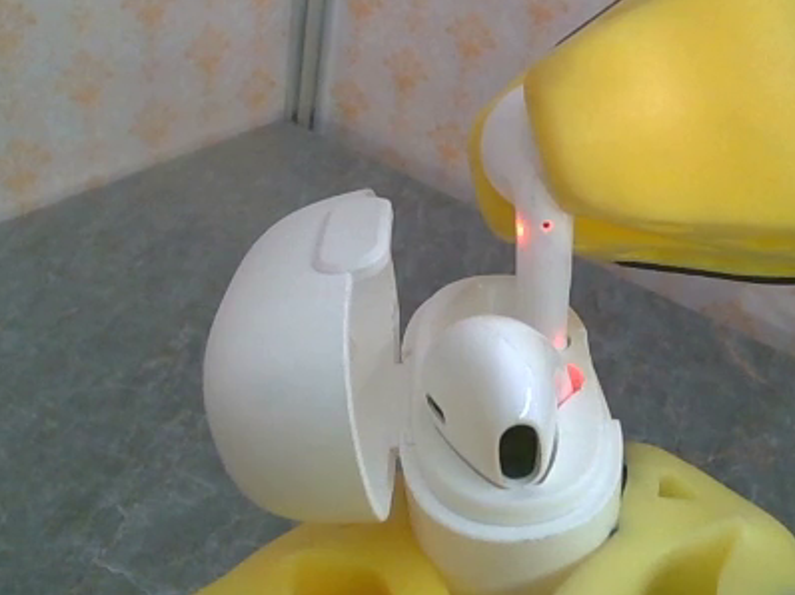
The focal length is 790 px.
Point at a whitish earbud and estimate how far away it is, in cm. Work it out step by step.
Pixel: (492, 374)
Endpoints: (477, 470), (498, 316)
Apparent size = sqrt((498 - 477)**2 + (470 - 316)**2) = 155 px
Real size ~ 1.3 cm
Distance = focal length * real size / apparent size = 790 * 1.3 / 155 = 6.6 cm
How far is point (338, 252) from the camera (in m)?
0.07
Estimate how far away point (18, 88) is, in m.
0.64
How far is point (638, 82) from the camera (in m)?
0.08
